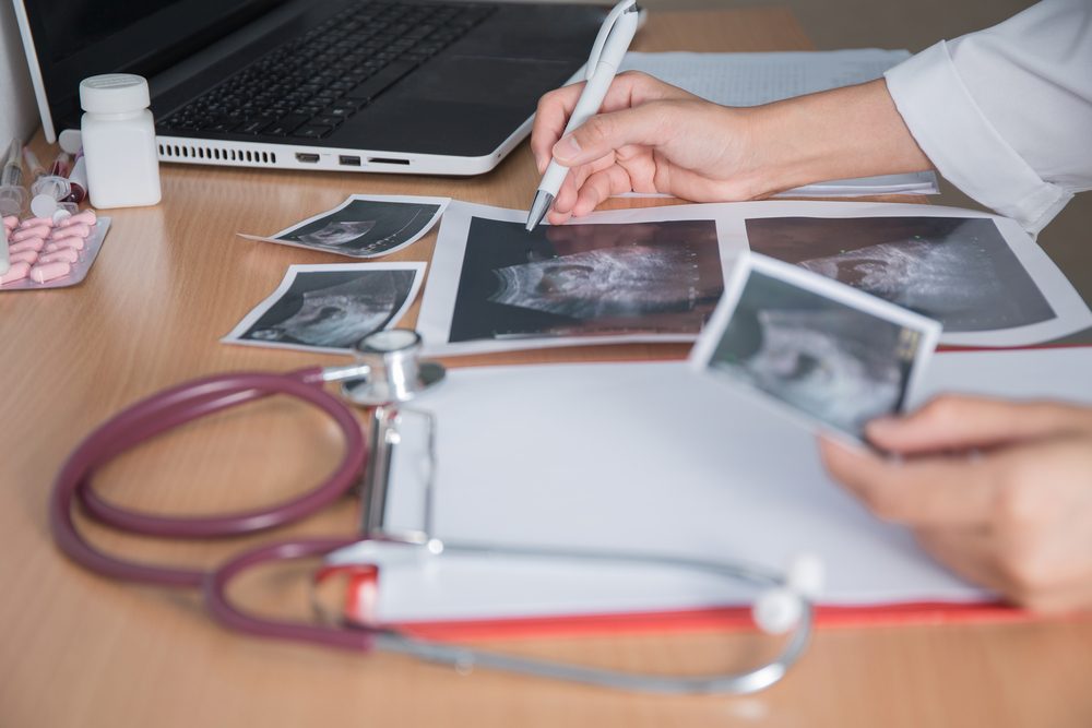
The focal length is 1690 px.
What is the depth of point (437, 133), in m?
1.10
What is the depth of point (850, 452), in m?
0.66
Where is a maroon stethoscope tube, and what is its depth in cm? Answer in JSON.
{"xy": [191, 527], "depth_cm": 68.2}
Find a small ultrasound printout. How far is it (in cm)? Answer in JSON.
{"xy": [815, 347], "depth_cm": 68.6}
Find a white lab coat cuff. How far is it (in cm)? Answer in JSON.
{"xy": [969, 141], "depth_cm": 103.2}
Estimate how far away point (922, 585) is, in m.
0.66
